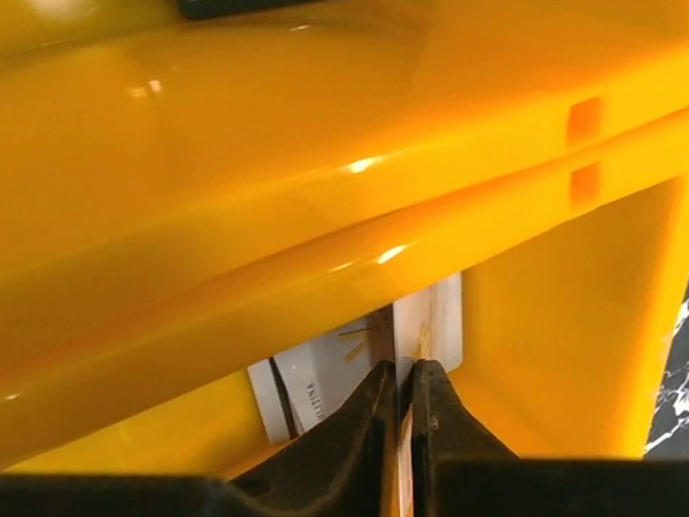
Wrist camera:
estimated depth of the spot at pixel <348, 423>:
3.8 inches
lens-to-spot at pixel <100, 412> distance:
2.7 inches
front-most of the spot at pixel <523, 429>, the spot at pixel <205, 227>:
the spot at pixel <205, 227>
